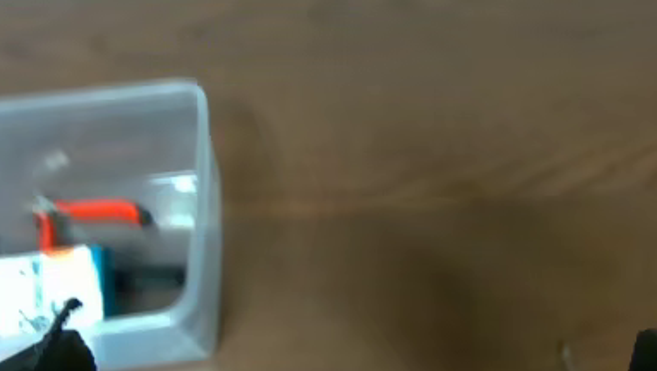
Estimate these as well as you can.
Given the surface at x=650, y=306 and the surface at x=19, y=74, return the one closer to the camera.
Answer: surface at x=650, y=306
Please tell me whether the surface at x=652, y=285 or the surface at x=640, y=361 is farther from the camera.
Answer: surface at x=652, y=285
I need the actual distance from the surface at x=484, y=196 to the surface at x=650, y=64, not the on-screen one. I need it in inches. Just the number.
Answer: 9
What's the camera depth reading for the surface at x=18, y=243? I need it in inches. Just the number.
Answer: 18
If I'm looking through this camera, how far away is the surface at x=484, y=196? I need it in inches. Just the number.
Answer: 18
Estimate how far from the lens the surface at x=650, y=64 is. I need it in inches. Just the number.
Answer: 21
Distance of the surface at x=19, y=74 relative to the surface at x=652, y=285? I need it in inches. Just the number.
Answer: 24
